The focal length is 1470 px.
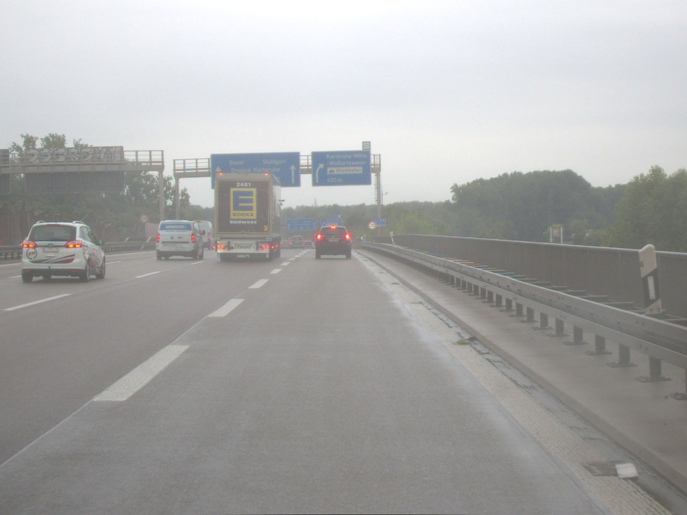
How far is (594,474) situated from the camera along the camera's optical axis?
9.22 meters

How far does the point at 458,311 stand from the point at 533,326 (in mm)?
4447

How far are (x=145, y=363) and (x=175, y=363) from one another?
0.43m

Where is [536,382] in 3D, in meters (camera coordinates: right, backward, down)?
(1.89, -14.46, 1.22)

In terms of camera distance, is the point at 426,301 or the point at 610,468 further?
the point at 426,301

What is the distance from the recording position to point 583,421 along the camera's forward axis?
1134cm

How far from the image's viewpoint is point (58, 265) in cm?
3826

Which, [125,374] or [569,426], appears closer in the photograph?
[569,426]

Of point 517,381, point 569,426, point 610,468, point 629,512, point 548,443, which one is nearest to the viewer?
point 629,512

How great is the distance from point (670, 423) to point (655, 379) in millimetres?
2000

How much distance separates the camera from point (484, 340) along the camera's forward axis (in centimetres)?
1954

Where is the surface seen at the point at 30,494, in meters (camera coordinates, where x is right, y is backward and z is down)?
(-1.81, -8.51, 1.36)

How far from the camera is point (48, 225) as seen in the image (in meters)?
38.2

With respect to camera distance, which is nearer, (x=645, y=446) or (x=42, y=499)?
(x=42, y=499)

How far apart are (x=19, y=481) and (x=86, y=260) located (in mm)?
29872

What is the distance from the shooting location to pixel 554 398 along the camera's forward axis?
1282 cm

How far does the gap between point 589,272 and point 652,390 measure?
9.93m

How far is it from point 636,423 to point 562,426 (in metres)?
0.61

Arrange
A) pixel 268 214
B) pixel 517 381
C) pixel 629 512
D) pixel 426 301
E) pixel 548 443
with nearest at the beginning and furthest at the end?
pixel 629 512 < pixel 548 443 < pixel 517 381 < pixel 426 301 < pixel 268 214

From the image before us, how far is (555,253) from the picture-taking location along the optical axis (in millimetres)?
25866

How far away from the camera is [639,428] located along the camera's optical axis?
10.3 m

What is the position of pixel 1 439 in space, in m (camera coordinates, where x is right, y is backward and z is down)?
(-2.50, -10.76, 1.32)

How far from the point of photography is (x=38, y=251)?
38.2 m
